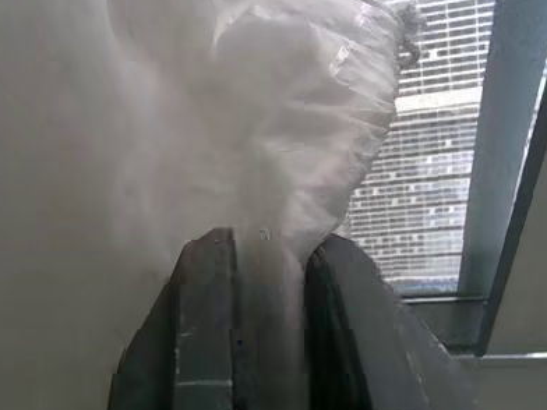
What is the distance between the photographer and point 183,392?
0.062 meters

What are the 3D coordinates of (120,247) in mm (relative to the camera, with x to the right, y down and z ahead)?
(-31, 9, 110)

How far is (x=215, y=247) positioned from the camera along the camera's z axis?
0.087m

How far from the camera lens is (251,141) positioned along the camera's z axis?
11.0cm

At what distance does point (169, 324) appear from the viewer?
0.072 m

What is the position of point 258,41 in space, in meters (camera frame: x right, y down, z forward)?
(-0.003, -0.035, 0.121)

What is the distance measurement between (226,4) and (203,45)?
0.041ft

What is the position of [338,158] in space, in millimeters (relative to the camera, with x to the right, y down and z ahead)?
(11, -8, 98)

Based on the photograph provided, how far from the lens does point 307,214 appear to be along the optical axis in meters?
0.087

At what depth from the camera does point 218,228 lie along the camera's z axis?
0.322ft

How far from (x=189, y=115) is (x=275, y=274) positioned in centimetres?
5.4

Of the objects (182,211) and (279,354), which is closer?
(279,354)

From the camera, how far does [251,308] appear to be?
0.080 m

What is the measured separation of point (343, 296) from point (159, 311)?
1.00 inches

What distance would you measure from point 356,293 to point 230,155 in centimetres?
4.8

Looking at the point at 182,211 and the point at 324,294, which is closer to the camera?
the point at 324,294

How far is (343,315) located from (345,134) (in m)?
0.042

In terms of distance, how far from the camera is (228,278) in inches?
3.06

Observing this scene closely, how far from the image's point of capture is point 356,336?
0.225 feet

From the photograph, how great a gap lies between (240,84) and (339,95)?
22mm
